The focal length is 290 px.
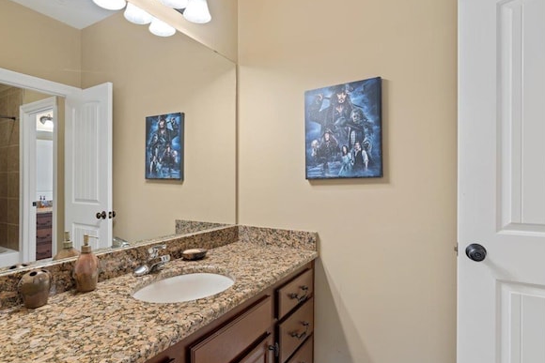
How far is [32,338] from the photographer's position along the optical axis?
0.70m

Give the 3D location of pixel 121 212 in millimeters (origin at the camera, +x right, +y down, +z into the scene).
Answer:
(-692, 142, 1322)

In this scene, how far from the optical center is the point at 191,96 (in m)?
1.74

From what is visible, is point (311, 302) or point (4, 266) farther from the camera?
point (311, 302)

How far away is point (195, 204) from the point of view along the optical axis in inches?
68.9

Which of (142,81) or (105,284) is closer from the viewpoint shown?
(105,284)

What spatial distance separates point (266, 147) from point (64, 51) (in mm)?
1088

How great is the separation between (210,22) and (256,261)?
142cm

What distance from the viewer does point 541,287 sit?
1.09 m

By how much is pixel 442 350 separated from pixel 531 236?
658 millimetres

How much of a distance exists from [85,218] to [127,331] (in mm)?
631

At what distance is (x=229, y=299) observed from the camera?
0.96 meters

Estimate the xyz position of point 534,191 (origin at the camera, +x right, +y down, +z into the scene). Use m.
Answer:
(0.95, 0.04, 1.09)

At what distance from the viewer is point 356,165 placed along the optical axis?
152 cm

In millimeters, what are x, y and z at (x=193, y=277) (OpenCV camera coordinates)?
(-357, 429, 1301)

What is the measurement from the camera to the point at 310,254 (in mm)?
1601

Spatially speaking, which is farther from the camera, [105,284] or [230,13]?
[230,13]

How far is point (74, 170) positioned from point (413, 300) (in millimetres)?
1603

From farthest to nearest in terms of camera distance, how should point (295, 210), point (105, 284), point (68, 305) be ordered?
point (295, 210) > point (105, 284) > point (68, 305)

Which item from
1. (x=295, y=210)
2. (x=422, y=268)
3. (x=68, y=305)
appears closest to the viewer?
(x=68, y=305)

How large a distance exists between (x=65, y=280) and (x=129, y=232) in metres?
0.35

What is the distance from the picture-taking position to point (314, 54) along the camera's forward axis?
1674 millimetres

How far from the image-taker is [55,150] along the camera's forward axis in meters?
1.06
